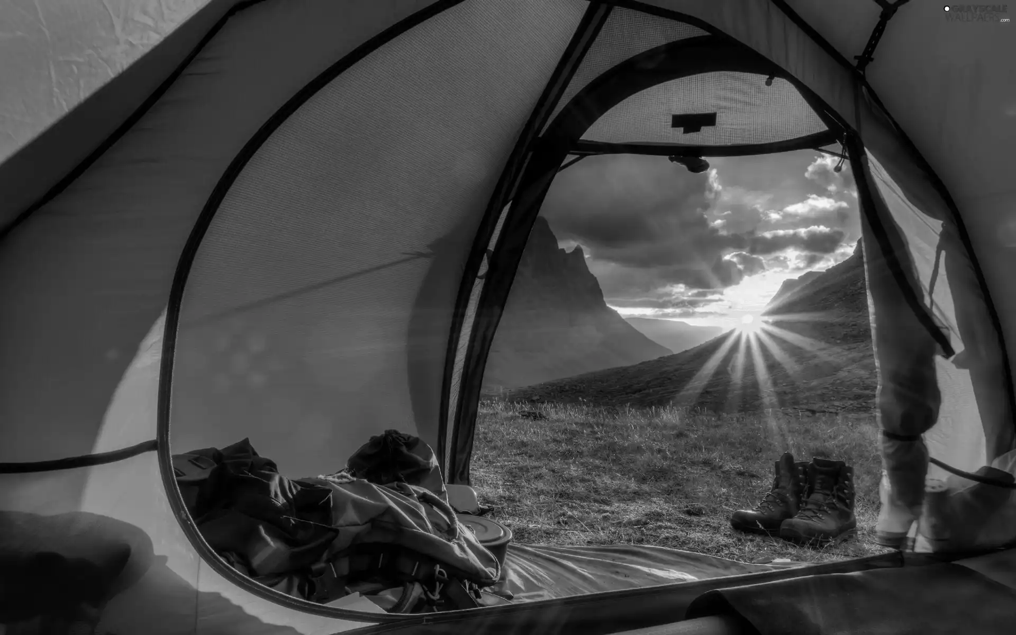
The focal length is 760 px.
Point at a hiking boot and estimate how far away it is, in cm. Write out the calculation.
Position in the image: (824, 505)
Endpoints: (808, 542), (842, 461)
Size in the image = sqrt((842 - 808)**2 + (542 - 461)**2) = 88 px
True size ~ 19.0 cm
Depth = focal length * true size / size in the image = 760 * 19.0 / 88 = 164.1 cm
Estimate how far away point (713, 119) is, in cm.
157.9
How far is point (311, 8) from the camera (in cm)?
111.8
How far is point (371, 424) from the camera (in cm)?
169.4
